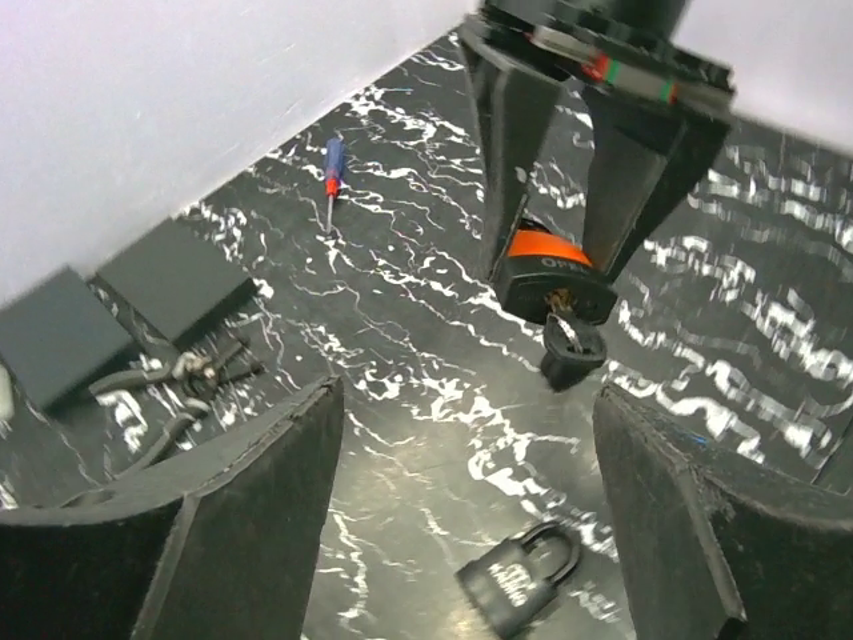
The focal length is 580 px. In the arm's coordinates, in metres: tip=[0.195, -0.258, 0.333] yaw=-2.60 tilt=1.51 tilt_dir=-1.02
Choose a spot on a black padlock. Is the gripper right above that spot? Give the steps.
Black padlock: pixel (520, 583)
Spot straight below the gripper: (494, 609)
Error right in the image: about 0.018 m
Error up in the image: about 0.017 m
Image right, in the arm's axes = (cos(yaw), sin(yaw)) = (cos(-2.60), sin(-2.60)) = (-0.857, -0.516)
Image up, in the arm's axes = (-sin(yaw), cos(yaw)) = (0.516, -0.857)
Move = error right * image right + error up * image up = 0.018 * (-0.857, -0.516) + 0.017 * (0.516, -0.857) = (-0.007, -0.024) m
Target = tip + move = (0.195, -0.258) + (-0.007, -0.024) = (0.188, -0.282) m
Length of the move = sqrt((-0.007)^2 + (-0.024)^2) = 0.025 m
Lined up (within 0.02 m)? 0.025 >= 0.02, so no
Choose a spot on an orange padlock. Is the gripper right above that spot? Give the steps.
Orange padlock: pixel (544, 251)
Spot straight below the gripper: (494, 609)
Error right in the image: about 0.027 m
Error up in the image: about 0.084 m
Image right, in the arm's axes = (cos(yaw), sin(yaw)) = (cos(-2.60), sin(-2.60)) = (-0.857, -0.516)
Image up, in the arm's axes = (-sin(yaw), cos(yaw)) = (0.516, -0.857)
Move = error right * image right + error up * image up = 0.027 * (-0.857, -0.516) + 0.084 * (0.516, -0.857) = (0.020, -0.086) m
Target = tip + move = (0.195, -0.258) + (0.020, -0.086) = (0.215, -0.344) m
Length of the move = sqrt(0.020^2 + (-0.086)^2) = 0.088 m
Lined up (within 0.02 m)? 0.088 >= 0.02, so no
